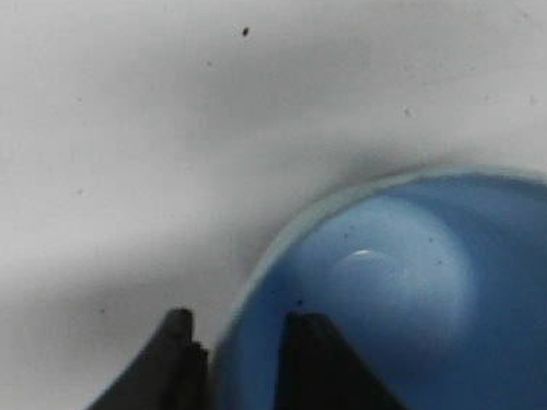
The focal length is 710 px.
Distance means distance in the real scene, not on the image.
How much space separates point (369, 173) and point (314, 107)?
0.070ft

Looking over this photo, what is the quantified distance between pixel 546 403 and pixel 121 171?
11.2 cm

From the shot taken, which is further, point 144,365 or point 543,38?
point 543,38

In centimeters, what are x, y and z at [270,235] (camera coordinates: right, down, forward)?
(-0.1, 0.8, 18.0)

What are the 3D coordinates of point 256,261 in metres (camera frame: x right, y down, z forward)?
(-0.004, 0.014, 0.180)

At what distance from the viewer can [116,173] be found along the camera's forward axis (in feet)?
0.584

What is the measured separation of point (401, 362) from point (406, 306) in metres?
0.015

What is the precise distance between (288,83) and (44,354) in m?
0.093

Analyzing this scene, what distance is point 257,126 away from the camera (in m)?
0.177

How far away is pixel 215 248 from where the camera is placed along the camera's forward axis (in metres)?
0.180

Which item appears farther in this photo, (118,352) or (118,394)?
(118,352)

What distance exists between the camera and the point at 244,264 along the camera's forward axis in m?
0.180

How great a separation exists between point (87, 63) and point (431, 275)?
101 mm

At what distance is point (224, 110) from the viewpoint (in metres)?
0.177

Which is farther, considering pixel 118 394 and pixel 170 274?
pixel 170 274

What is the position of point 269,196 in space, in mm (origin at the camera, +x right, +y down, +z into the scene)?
(-1, -2, 179)

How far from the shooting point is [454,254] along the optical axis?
17.9 centimetres

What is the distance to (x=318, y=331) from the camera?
117 mm

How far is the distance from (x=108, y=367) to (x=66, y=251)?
3.2 cm

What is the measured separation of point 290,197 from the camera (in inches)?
7.05

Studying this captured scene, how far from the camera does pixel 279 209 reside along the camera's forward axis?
0.179m
